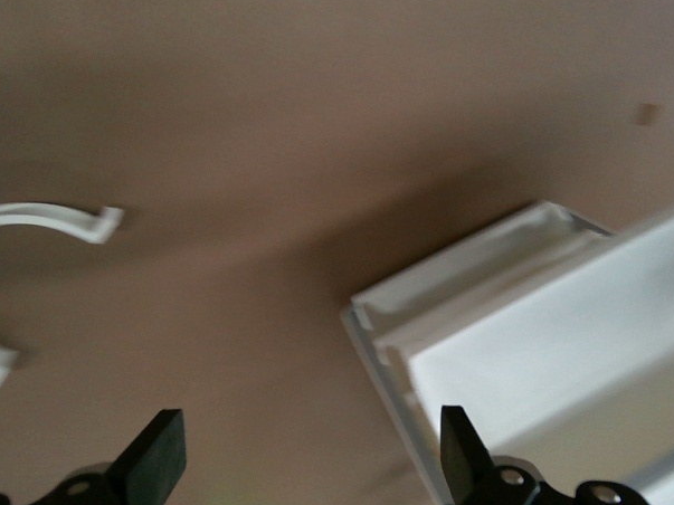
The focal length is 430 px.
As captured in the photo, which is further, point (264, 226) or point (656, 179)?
point (656, 179)

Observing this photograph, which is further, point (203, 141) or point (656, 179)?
point (656, 179)

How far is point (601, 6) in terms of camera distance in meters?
0.411

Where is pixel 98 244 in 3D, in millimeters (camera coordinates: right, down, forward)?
(-206, -7, 374)

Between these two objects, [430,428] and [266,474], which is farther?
[266,474]

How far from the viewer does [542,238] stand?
0.490 metres

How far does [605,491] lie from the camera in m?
0.094

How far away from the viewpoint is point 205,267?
0.414 metres

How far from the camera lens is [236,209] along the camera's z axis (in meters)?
0.397

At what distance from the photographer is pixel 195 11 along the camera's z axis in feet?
1.040

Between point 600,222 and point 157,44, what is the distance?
0.533 m

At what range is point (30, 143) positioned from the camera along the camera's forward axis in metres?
0.324

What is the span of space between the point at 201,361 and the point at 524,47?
452 mm

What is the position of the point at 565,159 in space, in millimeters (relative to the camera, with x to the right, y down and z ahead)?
(256, -105, 481)

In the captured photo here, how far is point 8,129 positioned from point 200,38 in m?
0.155

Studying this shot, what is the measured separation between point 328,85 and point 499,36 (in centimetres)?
16.9

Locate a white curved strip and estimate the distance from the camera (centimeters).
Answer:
[49,217], 33.9 centimeters

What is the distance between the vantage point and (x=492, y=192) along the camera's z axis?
47.3 centimetres
